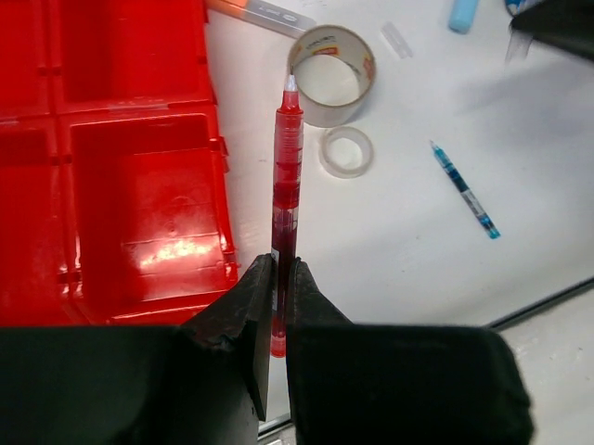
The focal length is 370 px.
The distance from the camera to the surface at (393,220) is 374 mm.
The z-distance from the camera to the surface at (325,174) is 372 mm.
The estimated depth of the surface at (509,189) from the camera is 391 mm.
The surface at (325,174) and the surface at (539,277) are 254 mm apart.
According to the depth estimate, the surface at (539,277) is 385 mm from the camera.
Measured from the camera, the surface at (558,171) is 400 mm away.
